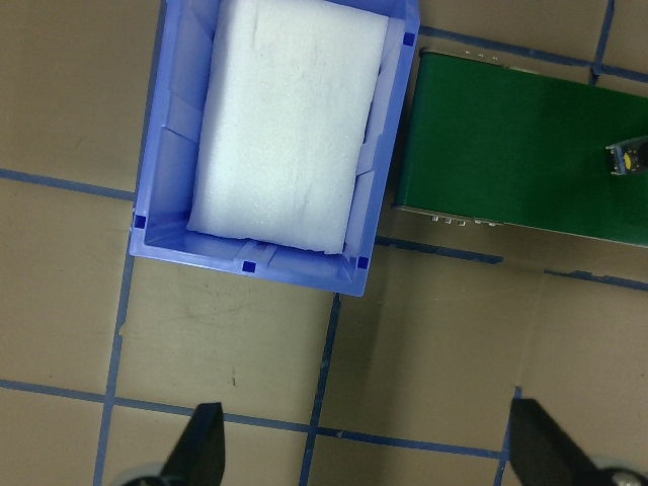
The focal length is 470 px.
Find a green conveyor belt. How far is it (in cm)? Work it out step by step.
Pixel: (507, 144)
Edges: (521, 224), (546, 78)
Size in the image = sqrt((546 - 521)^2 + (224 - 78)^2) = 148 px
Real size: about 14.5 cm
Depth = focal length * real size / size in the image = 470 * 14.5 / 148 = 46.0 cm
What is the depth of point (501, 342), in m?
0.565
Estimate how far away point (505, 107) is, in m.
0.462
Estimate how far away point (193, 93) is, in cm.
44.8
